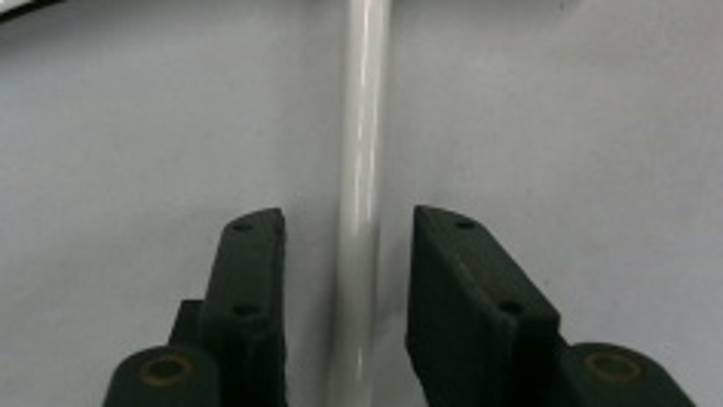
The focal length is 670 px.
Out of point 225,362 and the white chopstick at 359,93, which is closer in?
point 225,362
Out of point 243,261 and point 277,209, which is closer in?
point 243,261
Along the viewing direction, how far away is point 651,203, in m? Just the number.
0.127
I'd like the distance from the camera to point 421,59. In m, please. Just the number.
0.119
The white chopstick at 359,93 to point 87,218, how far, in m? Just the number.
0.051
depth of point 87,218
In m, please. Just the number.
0.108
